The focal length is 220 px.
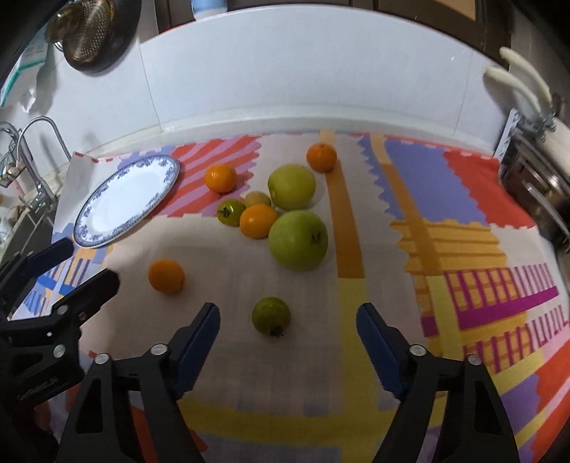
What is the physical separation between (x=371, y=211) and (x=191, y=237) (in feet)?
0.655

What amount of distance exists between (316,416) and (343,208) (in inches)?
7.99

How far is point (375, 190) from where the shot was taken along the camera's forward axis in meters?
0.255

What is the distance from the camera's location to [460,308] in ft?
0.500

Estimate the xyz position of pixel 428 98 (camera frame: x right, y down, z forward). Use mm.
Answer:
(246, -257, 261)

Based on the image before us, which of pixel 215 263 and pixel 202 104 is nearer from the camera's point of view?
pixel 215 263

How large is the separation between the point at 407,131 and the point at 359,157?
0.408 ft

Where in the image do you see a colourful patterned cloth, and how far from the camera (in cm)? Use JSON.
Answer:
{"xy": [410, 220], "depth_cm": 22.2}

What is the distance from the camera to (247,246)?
20.9 cm

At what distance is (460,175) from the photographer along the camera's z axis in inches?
11.04

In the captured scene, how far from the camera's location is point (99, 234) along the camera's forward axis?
22.6 centimetres

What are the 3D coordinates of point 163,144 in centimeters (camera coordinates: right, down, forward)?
(-24.8, -20.1, 35.2)

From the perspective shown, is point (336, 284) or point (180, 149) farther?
point (180, 149)

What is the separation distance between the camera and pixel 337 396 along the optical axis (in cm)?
12.4

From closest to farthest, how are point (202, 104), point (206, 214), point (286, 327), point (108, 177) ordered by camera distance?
point (286, 327) < point (206, 214) < point (202, 104) < point (108, 177)

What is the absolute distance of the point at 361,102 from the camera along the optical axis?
0.297 metres

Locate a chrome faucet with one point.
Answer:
(39, 181)

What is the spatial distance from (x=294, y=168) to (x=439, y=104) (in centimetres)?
32.3

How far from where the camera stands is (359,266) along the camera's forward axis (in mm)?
190
